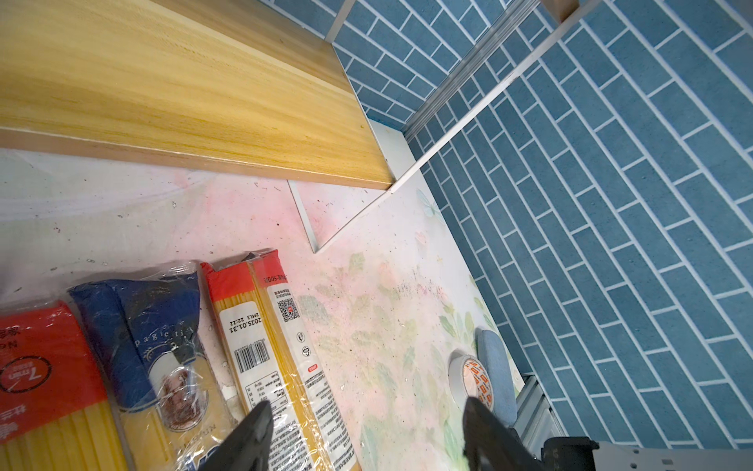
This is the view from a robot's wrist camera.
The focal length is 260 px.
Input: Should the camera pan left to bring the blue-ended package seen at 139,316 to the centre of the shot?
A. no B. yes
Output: B. yes
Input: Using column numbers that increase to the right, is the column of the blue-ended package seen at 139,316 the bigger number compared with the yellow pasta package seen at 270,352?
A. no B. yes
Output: A. no
